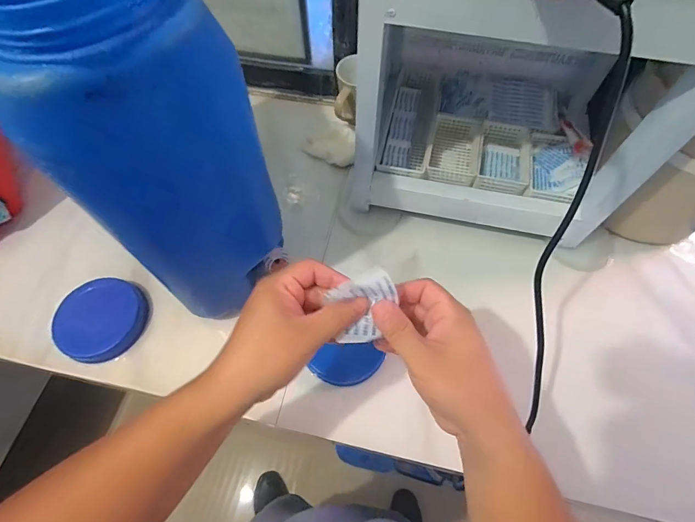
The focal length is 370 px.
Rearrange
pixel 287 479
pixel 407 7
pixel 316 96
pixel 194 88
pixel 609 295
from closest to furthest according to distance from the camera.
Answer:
pixel 194 88 → pixel 407 7 → pixel 609 295 → pixel 316 96 → pixel 287 479

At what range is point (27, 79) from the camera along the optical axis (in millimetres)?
213

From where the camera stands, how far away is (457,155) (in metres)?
0.616

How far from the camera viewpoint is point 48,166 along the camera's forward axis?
26.0 centimetres

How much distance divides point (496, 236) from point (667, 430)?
325mm

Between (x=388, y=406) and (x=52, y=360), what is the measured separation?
48.3 cm

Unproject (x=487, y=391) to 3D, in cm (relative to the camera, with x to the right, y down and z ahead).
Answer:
(10.5, 9.8, 28.0)

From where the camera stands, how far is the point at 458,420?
28.3 cm

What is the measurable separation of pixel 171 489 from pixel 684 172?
25.70 inches

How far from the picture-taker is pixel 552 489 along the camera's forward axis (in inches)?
10.32

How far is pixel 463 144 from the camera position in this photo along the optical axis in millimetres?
626

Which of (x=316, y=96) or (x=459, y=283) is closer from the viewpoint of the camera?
(x=459, y=283)

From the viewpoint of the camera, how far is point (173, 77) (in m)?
0.248

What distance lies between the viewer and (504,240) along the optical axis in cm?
56.1

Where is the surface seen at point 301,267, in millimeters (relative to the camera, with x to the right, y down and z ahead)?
(-40, 6, 320)

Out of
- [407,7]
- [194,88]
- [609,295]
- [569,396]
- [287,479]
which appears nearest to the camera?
[194,88]

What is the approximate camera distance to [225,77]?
28.8cm

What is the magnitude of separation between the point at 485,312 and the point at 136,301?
50.6cm

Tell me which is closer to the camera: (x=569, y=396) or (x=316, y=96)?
(x=569, y=396)

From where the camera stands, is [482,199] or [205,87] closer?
[205,87]

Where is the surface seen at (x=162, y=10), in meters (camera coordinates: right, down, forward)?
(-0.112, -0.152, 0.226)

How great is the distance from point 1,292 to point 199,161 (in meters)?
0.483

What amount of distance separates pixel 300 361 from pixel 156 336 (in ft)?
1.422
